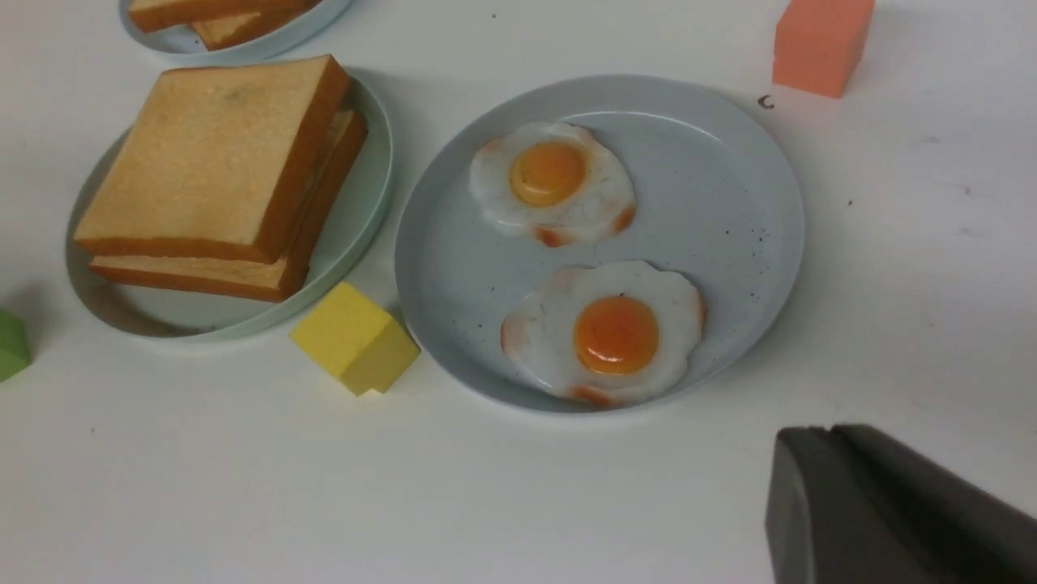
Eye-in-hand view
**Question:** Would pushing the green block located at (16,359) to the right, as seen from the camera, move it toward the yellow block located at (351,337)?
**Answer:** yes

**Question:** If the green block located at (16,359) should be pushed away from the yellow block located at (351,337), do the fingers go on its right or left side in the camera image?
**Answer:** right

